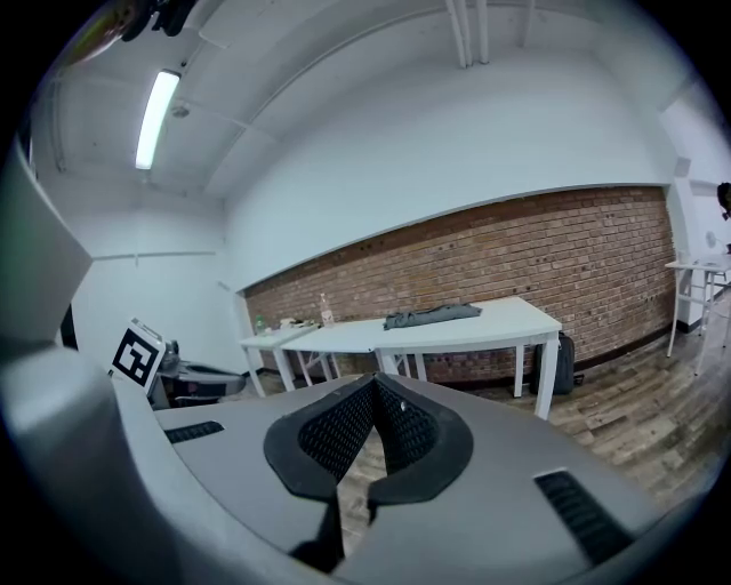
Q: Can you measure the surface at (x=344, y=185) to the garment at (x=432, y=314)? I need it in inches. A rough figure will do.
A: around 49 inches
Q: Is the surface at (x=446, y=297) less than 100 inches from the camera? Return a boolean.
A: true
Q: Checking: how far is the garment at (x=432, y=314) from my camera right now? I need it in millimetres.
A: around 924 millimetres
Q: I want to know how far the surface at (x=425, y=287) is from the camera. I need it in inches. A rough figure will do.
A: around 51 inches
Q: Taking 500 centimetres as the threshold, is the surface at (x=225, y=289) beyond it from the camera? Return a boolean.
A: false
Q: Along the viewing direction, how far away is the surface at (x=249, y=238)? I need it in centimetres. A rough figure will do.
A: around 203 centimetres
